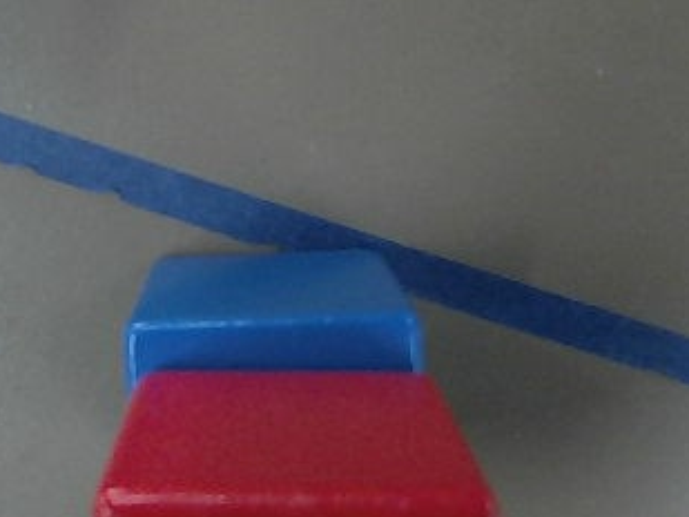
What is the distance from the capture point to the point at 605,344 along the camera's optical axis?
23.0 cm

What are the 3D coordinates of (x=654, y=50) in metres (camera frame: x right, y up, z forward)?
(0.061, 0.041, 0.217)

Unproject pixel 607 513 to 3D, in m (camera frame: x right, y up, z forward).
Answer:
(0.058, -0.057, 0.239)

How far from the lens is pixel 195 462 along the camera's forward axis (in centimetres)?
13.5

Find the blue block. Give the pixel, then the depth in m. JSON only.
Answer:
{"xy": [270, 319], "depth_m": 0.171}

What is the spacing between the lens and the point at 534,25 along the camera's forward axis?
21.4 centimetres

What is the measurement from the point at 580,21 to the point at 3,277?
0.129 m

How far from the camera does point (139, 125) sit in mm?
210

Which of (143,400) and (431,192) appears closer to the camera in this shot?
(143,400)

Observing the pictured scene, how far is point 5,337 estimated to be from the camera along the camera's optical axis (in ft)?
0.713

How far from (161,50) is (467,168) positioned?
67 mm

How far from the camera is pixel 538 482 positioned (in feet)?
0.773

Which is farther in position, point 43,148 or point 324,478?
point 43,148

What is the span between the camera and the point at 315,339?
171 millimetres

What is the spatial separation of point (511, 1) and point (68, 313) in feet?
0.365

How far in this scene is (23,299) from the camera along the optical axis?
216mm

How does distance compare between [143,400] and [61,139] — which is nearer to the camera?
[143,400]
